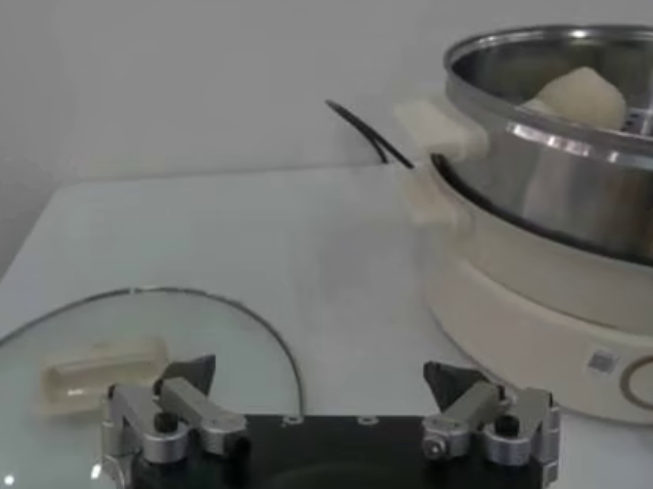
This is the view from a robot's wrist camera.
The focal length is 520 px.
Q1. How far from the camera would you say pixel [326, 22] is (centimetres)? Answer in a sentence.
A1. Pixel [326, 22] sits 62.7cm from the camera.

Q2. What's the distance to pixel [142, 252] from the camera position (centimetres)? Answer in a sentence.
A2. Seen from the camera, pixel [142, 252] lies at a depth of 55.9cm.

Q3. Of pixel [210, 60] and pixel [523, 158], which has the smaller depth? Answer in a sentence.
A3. Depth-wise, of pixel [210, 60] and pixel [523, 158], the nearer is pixel [523, 158].

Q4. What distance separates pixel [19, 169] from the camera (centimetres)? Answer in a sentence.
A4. The image puts pixel [19, 169] at a depth of 65.3cm.

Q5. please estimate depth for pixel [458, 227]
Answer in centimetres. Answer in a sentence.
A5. The z-distance from the camera to pixel [458, 227] is 38.9cm.

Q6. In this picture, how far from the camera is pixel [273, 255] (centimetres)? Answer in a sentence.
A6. The camera's distance to pixel [273, 255] comes out to 56.9cm.

